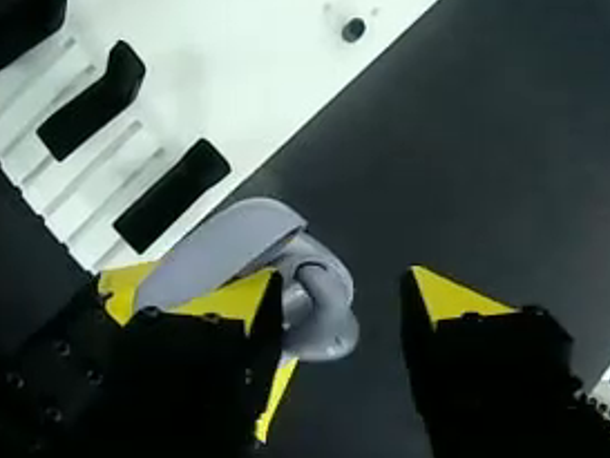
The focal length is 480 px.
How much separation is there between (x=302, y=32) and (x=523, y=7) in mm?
157

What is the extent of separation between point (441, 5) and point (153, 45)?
0.568 feet

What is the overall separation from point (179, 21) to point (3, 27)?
0.320 ft

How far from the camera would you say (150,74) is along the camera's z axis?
0.754 feet

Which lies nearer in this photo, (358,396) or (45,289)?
(45,289)

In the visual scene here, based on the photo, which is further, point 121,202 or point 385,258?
point 385,258

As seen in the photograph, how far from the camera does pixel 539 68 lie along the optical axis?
0.276 metres

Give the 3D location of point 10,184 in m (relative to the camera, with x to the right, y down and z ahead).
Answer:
(-0.166, -0.014, 0.230)

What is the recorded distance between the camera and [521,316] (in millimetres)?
84

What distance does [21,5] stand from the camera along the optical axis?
18.9 cm

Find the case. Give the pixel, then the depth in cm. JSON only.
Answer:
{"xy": [251, 249], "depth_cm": 11.1}

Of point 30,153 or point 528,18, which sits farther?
point 528,18

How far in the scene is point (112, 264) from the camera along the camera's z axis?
243mm

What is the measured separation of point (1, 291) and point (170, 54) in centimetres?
17.4

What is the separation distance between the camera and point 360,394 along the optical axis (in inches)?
11.39

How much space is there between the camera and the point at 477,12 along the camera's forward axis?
26.1cm

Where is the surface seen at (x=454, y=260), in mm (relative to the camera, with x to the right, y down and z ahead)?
(92, 22, 287)

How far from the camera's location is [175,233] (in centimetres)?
24.8
